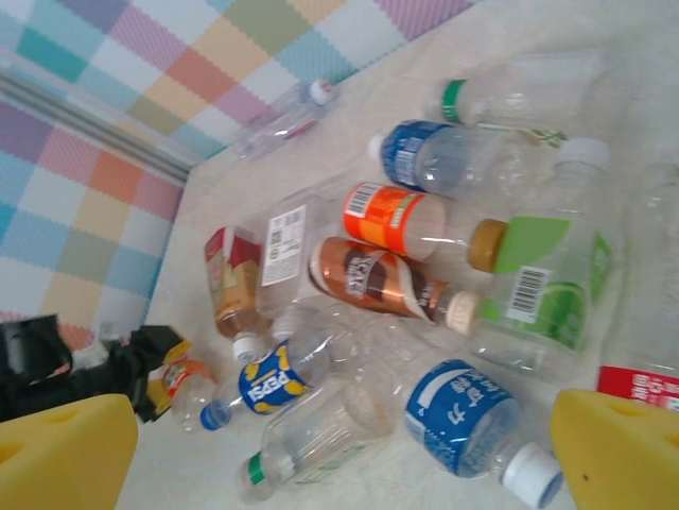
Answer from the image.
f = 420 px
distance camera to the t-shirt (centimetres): T-shirt not visible
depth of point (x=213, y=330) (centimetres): 60
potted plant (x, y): Not in the image
